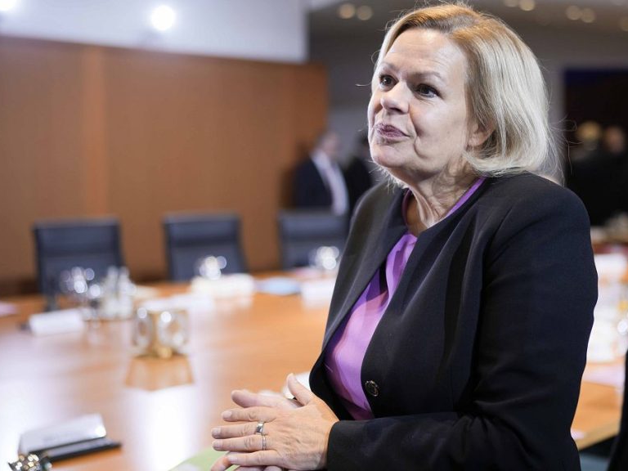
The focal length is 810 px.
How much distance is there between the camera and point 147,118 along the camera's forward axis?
6829 millimetres

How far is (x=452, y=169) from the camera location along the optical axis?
5.01ft

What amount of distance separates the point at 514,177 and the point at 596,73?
1094 cm

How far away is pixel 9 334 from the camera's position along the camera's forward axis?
2.89m

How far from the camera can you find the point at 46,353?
8.50ft

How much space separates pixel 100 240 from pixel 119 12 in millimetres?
2861

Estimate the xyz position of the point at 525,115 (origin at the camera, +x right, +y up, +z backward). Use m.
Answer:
(0.39, 0.22, -1.47)

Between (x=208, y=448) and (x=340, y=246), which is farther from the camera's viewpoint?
(x=340, y=246)

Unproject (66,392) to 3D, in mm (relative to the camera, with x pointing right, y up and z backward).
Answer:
(-646, -409, -2123)

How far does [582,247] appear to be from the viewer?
4.35ft

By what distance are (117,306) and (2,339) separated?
497mm

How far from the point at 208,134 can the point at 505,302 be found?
6.17 metres

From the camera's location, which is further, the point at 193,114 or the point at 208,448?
the point at 193,114

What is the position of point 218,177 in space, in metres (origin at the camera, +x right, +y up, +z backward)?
(-0.86, 0.53, -7.31)

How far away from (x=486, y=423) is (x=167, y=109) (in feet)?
19.8

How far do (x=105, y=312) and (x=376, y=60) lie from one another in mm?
1848

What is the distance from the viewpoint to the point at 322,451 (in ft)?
4.57

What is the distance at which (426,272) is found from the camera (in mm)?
1460

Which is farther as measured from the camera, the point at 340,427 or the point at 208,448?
the point at 208,448

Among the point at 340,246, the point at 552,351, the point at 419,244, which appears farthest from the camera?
the point at 340,246

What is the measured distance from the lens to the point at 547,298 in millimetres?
1267

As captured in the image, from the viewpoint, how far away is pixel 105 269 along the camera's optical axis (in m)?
4.47

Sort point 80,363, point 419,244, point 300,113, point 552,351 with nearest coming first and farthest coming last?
point 552,351
point 419,244
point 80,363
point 300,113
